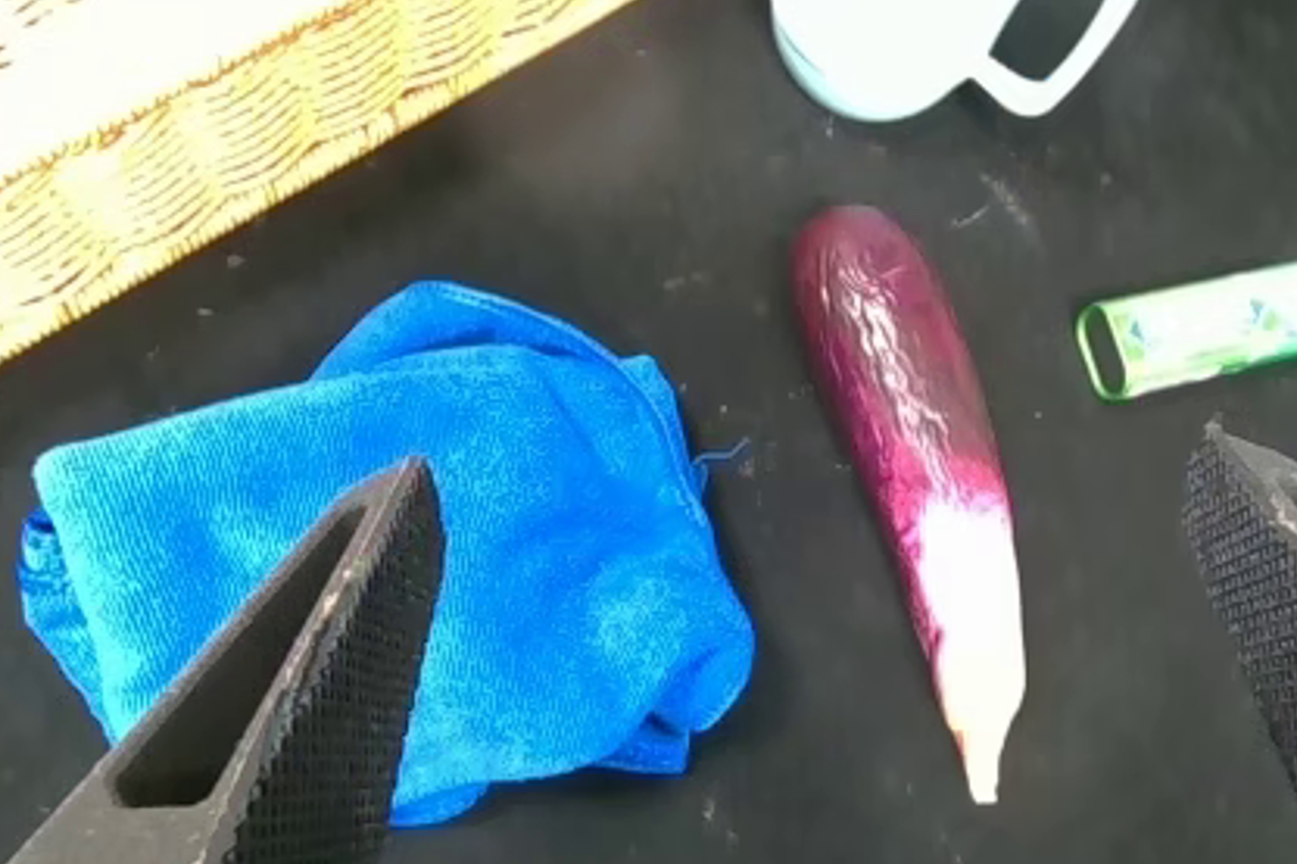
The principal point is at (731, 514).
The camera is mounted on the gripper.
Hey, could you tell me where the vegetable sits relative to the gripper camera? Give me x, y, z in millimeters, with the axes defined as x forward, y left, z up.
=> [277, -44, 41]
